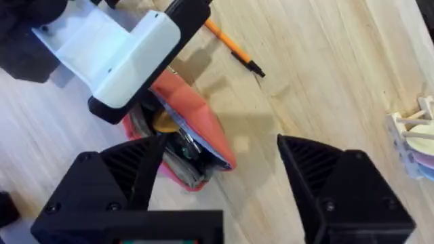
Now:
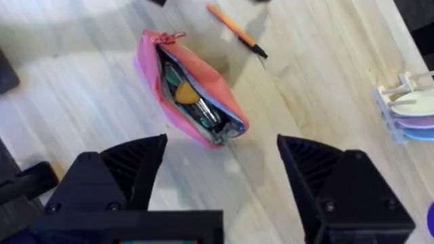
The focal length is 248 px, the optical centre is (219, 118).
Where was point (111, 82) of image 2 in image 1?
[80, 102]
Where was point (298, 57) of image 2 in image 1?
[300, 76]
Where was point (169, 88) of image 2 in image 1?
[144, 116]
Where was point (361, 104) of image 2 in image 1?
[371, 131]
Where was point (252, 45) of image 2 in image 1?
[247, 61]
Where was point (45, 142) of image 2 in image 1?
[4, 170]
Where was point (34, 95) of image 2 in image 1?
out of view
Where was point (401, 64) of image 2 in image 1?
[422, 86]
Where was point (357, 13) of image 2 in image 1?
[375, 24]
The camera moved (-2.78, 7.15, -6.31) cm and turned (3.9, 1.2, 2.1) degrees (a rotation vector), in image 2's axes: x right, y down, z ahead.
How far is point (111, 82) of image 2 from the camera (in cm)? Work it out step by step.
Match in image 1: (80, 102)
Lens distortion: small
With the camera's turn undone = (80, 102) rotated by (-3.9, -1.2, -2.1) degrees = (73, 124)
Shift in y = 124 − 82 = 42 px
Pixels from centre = 124 − 118 = 6 px
Depth = (focal length × move down − pixels from centre × move ahead) / shift = (248 × 7.15 − 6 × (-6.31)) / 42 = (1773.2 − (-37.86)) / 42 = 1811.06 / 42 = 43.1 cm
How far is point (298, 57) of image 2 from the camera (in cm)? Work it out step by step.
Match in image 1: (300, 76)
Lens distortion: small
With the camera's turn undone = (300, 76) rotated by (-3.9, -1.2, -2.1) degrees = (292, 91)
Shift in y = 91 − 57 = 34 px
Pixels from centre = 91 − 118 = -27 px
Depth = (focal length × move down − pixels from centre × move ahead) / shift = (248 × 7.15 − (-27) × (-6.31)) / 34 = (1773.2 − 170.37) / 34 = 1602.83 / 34 = 47.1 cm
